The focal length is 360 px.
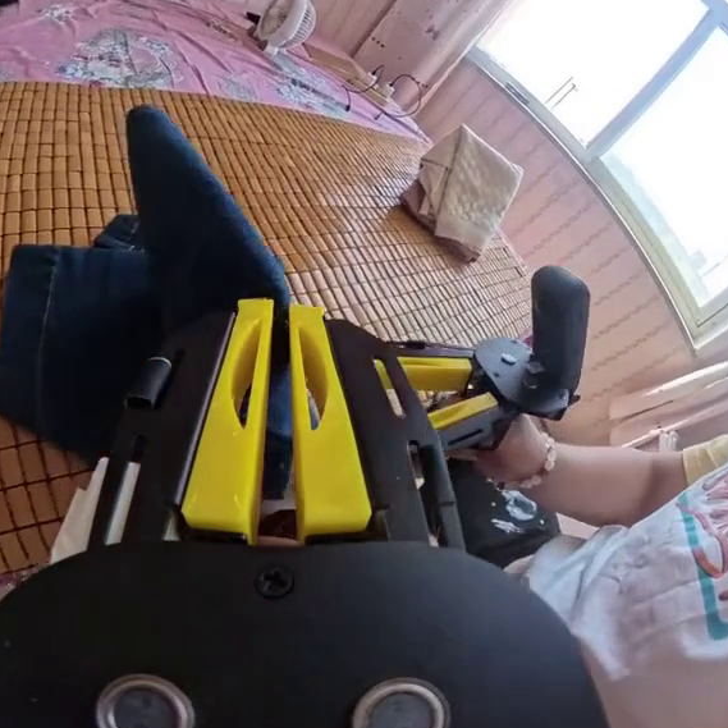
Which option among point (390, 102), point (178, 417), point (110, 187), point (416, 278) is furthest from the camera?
point (390, 102)

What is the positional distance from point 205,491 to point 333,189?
74.3 centimetres

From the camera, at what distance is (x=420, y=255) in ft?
2.537

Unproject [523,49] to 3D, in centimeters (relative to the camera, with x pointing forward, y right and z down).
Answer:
(128.5, 91.1, -148.5)

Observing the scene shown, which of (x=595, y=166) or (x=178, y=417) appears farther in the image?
(x=595, y=166)

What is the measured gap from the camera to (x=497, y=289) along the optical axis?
0.933 meters

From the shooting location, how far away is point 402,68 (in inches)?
58.02

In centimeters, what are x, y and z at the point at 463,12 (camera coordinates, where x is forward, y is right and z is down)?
(116.3, 59.0, -160.1)

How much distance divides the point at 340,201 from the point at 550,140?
1295 mm

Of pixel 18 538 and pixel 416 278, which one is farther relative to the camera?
pixel 416 278

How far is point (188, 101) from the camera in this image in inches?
21.91

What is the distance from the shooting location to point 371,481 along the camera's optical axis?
7.4 centimetres

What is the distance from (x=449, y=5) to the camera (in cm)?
120.6

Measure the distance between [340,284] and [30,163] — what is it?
0.527 metres

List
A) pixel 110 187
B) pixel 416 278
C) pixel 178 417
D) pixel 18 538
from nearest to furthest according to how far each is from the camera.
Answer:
pixel 178 417 < pixel 18 538 < pixel 110 187 < pixel 416 278

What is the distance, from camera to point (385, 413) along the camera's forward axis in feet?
0.284

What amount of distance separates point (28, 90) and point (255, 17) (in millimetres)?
1138

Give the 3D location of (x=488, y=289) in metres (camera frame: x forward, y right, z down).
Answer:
(0.898, 0.323, -0.179)

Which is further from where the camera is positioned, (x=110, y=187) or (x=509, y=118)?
(x=509, y=118)

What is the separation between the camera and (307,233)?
587 mm

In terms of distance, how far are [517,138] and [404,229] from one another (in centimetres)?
115.7

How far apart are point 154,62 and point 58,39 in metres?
0.270

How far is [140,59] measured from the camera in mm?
528
